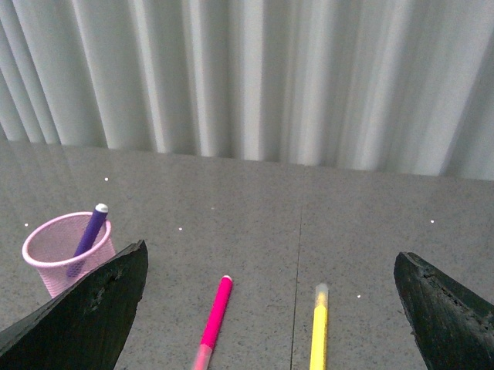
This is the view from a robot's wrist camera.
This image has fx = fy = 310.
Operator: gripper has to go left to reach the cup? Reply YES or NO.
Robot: YES
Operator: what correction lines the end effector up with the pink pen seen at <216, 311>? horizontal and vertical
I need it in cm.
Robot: left by 4.4 and down by 22.9
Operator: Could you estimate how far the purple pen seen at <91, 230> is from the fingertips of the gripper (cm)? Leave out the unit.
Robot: 30.4
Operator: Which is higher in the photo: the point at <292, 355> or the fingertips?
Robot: the fingertips
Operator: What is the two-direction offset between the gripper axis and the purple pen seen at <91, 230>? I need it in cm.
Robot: left by 18.3 and down by 14.2
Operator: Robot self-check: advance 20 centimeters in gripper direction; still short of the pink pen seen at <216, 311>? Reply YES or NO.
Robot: NO
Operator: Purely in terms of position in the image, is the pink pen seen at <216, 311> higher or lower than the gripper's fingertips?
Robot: lower
